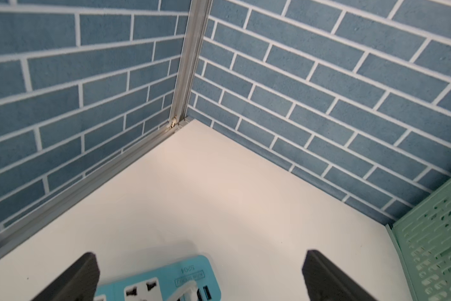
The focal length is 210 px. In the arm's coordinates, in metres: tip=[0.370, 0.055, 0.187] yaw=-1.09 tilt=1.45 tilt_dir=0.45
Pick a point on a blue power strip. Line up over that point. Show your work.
Blue power strip: pixel (160, 286)
Spot straight below the gripper: below the image
Offset right in the image ≈ 0.004 m
Offset up in the image ≈ 0.055 m
Image right, in the arm's axes = (cos(yaw), sin(yaw)) = (cos(-1.09), sin(-1.09)) = (0.462, -0.887)
Image up, in the arm's axes = (-sin(yaw), cos(yaw)) = (0.887, 0.462)
Move = offset right · image right + offset up · image up = 0.004 · (0.462, -0.887) + 0.055 · (0.887, 0.462) = (0.051, 0.022) m
Target = tip + move = (0.370, 0.055) + (0.051, 0.022) = (0.421, 0.077) m
Distance to move = √(0.051² + 0.022²) = 0.056 m
Already lined up (within 0.02 m)? 0.056 ≥ 0.02, so no
